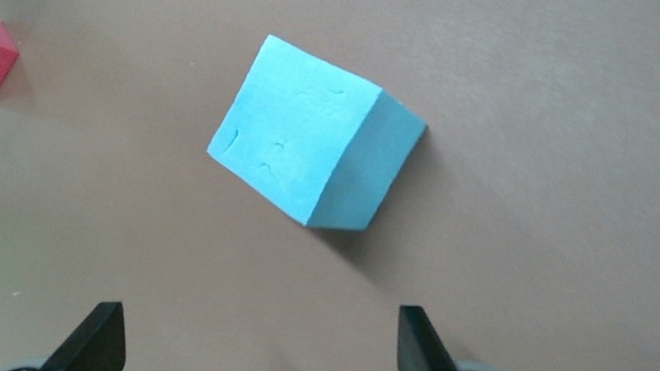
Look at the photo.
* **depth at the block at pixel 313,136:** 186 millimeters
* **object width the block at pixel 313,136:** 83 millimeters
